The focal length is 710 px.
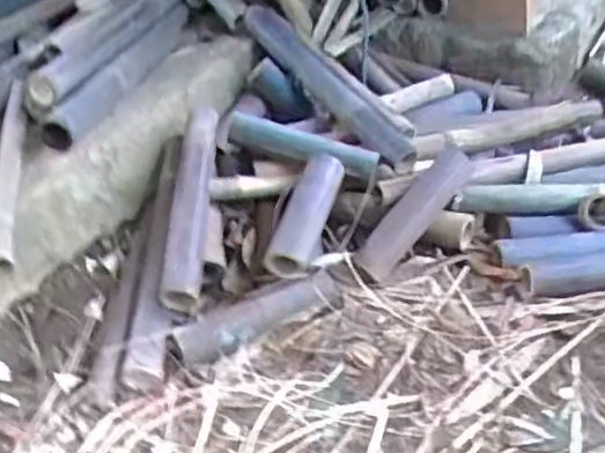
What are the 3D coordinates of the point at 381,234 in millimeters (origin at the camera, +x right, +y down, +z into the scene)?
(161, 15, 1454)

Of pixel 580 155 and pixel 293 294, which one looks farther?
pixel 580 155

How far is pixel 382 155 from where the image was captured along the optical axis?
1601mm

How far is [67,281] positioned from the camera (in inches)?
55.87

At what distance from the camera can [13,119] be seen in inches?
58.32

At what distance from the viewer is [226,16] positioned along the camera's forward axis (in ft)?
6.078

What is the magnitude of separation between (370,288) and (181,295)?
1.233 feet

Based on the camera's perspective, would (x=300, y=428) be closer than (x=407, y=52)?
Yes

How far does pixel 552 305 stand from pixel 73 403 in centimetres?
89.1

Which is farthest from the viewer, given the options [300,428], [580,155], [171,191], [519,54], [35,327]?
[519,54]

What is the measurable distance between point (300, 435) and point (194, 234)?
466 mm

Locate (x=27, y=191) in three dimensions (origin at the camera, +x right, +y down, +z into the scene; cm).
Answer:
(-52.2, -6.7, 137.4)

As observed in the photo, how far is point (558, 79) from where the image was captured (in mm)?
2066

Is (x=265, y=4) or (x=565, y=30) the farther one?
(x=565, y=30)

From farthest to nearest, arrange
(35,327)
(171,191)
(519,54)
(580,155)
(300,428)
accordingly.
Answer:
(519,54), (580,155), (171,191), (35,327), (300,428)

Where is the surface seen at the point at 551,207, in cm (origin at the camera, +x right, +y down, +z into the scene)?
(55.1, -4.2, 156.3)

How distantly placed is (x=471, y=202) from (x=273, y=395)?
629 mm

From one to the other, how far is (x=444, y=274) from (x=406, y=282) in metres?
0.082

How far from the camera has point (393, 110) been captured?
1.796 metres

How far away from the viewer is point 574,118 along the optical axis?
195.8 cm

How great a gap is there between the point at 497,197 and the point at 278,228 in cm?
51.0

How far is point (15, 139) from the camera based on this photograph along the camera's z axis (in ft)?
4.763

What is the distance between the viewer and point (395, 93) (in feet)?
6.171
